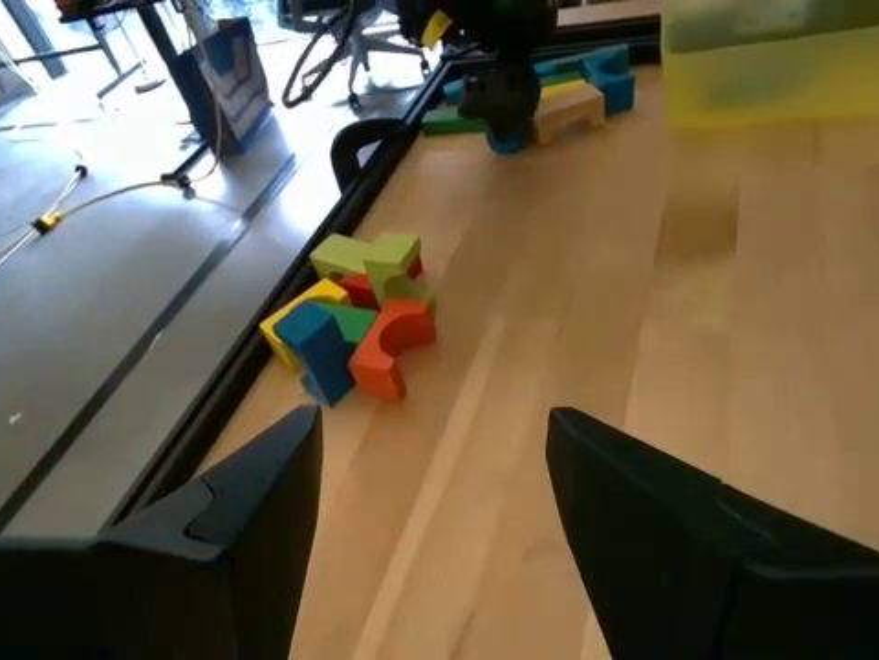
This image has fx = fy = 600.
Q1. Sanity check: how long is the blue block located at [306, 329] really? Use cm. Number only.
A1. 6.6

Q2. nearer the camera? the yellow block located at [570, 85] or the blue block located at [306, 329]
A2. blue block

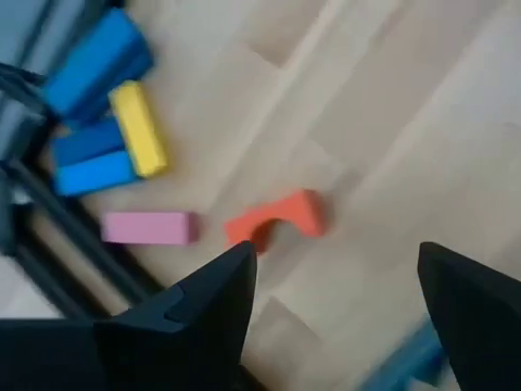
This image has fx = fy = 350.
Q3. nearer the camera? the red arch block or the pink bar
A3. red arch block

